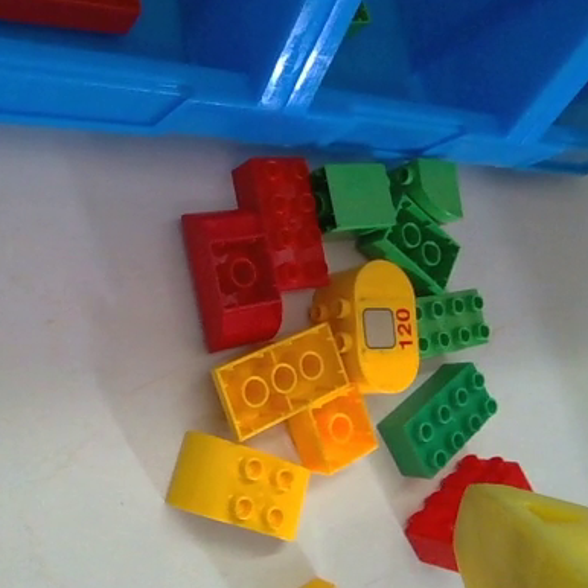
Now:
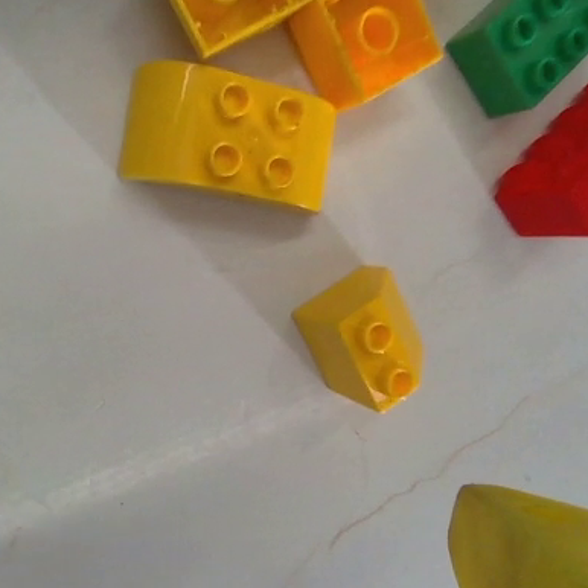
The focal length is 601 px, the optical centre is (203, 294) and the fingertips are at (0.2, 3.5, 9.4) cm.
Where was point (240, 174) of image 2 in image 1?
[251, 518]
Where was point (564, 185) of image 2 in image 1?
[447, 526]
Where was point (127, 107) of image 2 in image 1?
[177, 457]
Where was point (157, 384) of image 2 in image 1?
out of view
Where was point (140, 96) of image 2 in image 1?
[188, 452]
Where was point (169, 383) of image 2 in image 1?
out of view
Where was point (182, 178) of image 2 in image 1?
[213, 516]
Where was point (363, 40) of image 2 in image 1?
[331, 433]
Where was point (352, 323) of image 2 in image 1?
out of view
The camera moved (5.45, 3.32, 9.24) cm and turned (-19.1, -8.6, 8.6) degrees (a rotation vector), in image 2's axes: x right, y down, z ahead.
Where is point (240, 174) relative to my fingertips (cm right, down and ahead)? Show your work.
In image 1: (251, 518)
Lens distortion: small
Corrected for the turn = (251, 518) rotated by (19.1, 8.6, -8.6) degrees = (356, 295)
Parallax in y = 295 − 174 = 121 px
Pixels from centre = 295 − 294 = 1 px
Depth = (focal length × move down − pixels from centre × move ahead) ÷ parallax = (601 × 3.32 − 1 × 9.24) ÷ 121 = (1995.32 − 9.24) ÷ 121 = 1986.08 ÷ 121 = 16.4 cm
Right of the camera = (x − centre x) × depth ÷ focal length = (240 − 203) × 16.4 ÷ 601 = 1.0 cm
Down from the camera = (y − centre y) × depth ÷ focal length = (174 − 294) × 16.4 ÷ 601 = -3.3 cm
From the fingertips = (right, down, depth) − fingertips = (1.0, -3.3, 16.4) − (0.2, 3.5, 9.4) = (0.8, -6.8, 7.0) cm
If I closed now, would that point be between the fingertips? no
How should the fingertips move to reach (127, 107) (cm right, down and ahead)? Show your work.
In image 1: (177, 457)
Lens distortion: small
Corrected for the turn = (177, 457) rotated by (19.1, 8.6, -8.6) degrees = (277, 249)
Parallax in x = 277 − 127 = 150 px
Pixels from centre = 277 − 203 = 74 px
Depth = (focal length × move right − pixels from centre × move ahead) ÷ parallax = (601 × 5.45 − 74 × 9.24) ÷ 150 = (3275.45 − 683.76) ÷ 150 = 2591.69 ÷ 150 = 17.3 cm
Right of the camera = (x − centre x) × depth ÷ focal length = (127 − 203) × 17.3 ÷ 601 = -2.2 cm
Down from the camera = (y − centre y) × depth ÷ focal length = (107 − 294) × 17.3 ÷ 601 = -5.4 cm
From the fingertips = (right, down, depth) − fingertips = (-2.2, -5.4, 17.3) − (0.2, 3.5, 9.4) = (-2.4, -8.9, 7.9) cm
If I closed now, would that point be between the fingertips? no
